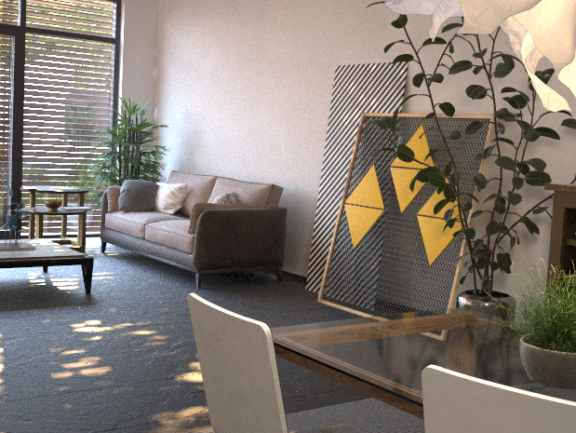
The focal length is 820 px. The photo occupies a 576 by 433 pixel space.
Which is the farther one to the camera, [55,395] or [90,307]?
[90,307]

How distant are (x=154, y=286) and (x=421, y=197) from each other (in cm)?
254

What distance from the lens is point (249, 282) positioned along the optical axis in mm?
7667

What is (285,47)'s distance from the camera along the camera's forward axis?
8036mm

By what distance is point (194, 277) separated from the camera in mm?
7826

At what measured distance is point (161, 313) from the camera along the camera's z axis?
6.21 meters

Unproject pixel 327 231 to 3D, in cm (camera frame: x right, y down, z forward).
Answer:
(35, 13, 724)

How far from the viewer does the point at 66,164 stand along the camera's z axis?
10.1m

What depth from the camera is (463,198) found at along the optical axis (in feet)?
19.9

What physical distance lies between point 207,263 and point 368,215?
1557 mm

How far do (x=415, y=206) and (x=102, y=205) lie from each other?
3887 millimetres

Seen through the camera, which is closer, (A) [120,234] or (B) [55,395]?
(B) [55,395]

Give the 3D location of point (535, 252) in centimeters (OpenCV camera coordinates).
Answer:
(169, 25, 551)

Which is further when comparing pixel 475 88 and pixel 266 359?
pixel 475 88

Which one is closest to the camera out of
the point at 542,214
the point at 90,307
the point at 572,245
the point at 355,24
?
the point at 572,245

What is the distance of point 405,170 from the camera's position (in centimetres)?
637

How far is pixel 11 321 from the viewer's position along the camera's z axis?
5756mm

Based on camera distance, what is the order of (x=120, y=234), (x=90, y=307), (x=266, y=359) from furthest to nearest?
(x=120, y=234) → (x=90, y=307) → (x=266, y=359)

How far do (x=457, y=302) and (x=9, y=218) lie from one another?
12.4ft

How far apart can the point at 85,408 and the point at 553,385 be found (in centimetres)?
256

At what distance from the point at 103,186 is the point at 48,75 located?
1.46 m

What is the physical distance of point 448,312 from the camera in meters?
3.15

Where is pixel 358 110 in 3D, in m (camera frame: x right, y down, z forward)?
(0.61, -0.91, 7.02)
